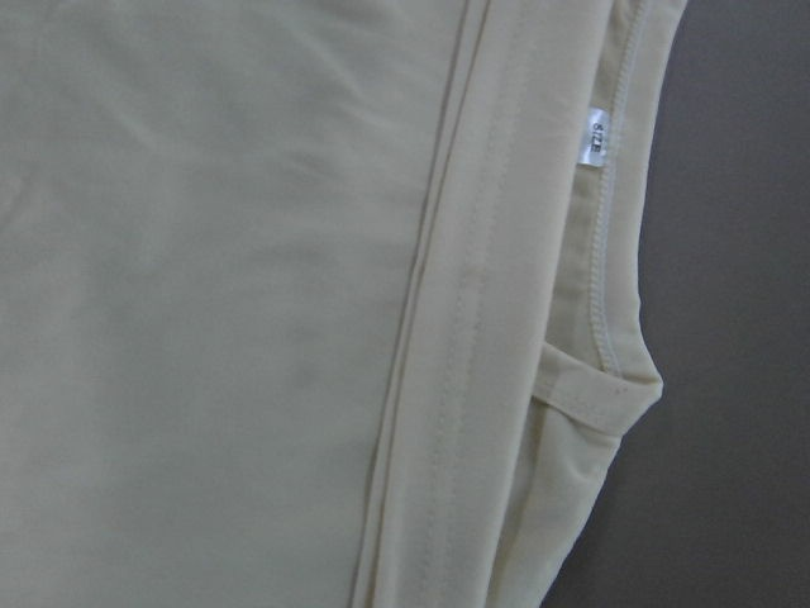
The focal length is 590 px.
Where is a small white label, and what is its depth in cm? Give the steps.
Location: (598, 127)
Edge pixels: (590, 164), (599, 109)
Span in the image = √((599 − 590)² + (164 − 109)²) = 56 px
True span ≈ 2.0 cm
Distance = focal length × true span ÷ span in the image = 590 × 2.0 ÷ 56 = 21.1 cm
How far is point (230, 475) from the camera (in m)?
0.17
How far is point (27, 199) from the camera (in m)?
0.17
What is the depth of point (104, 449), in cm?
16.9
